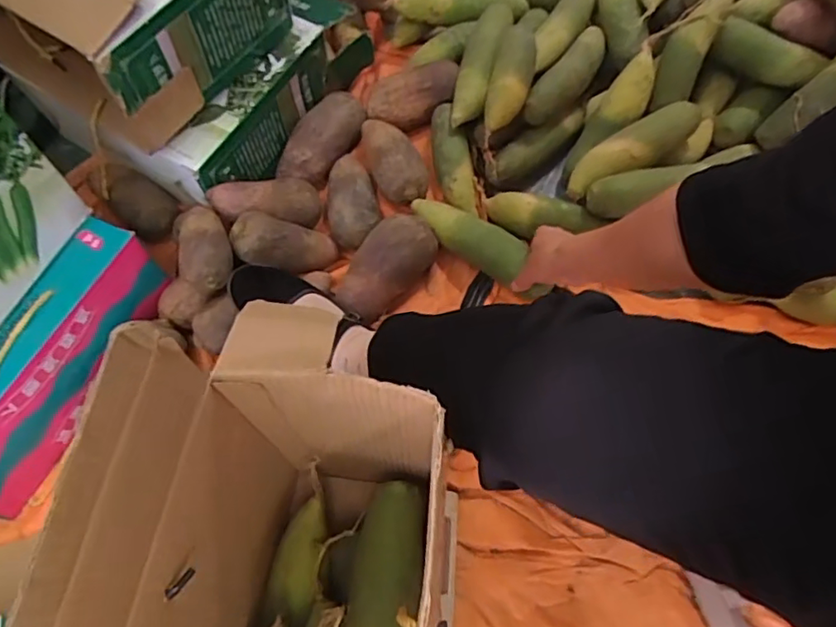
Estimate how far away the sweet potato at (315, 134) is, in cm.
80.6
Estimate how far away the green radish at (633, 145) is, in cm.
74.3
